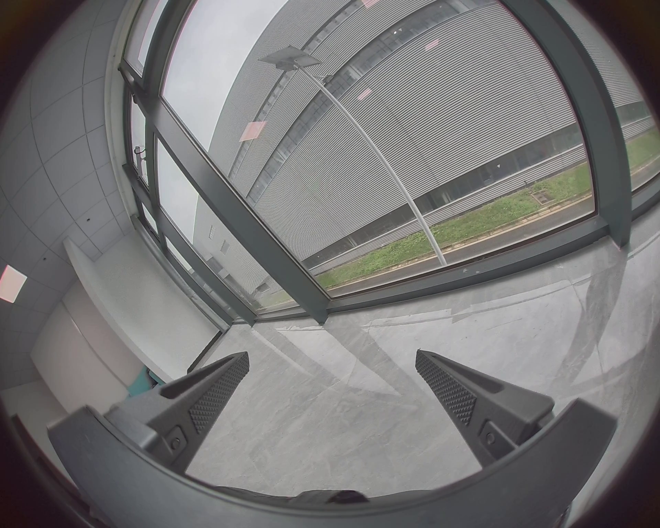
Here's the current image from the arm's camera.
the spot at (315, 401) distance to camera (centimeters): 64.4
the spot at (454, 253) camera depth (centimeters): 61.2
closer to camera (the spot at (277, 351) vs the spot at (209, 181)): spot at (209, 181)
depth to the spot at (376, 376) (centimeters): 56.9
est. distance the spot at (376, 376) to the spot at (209, 181) (centimeters): 123.3
lens-to-spot at (307, 244) distance (centimeters): 93.6
measured distance the spot at (454, 253) to the spot at (277, 351) (centimeters): 128.4
distance from camera to the spot at (312, 328) (centimeters): 116.2
